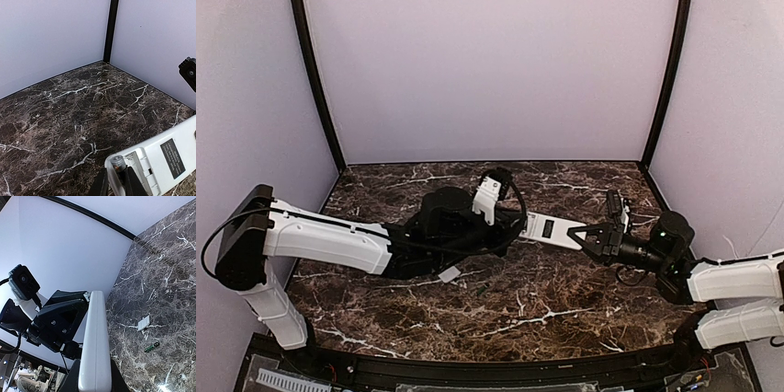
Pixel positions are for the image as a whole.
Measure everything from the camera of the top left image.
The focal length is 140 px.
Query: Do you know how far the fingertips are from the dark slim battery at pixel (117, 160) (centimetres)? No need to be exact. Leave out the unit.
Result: 1
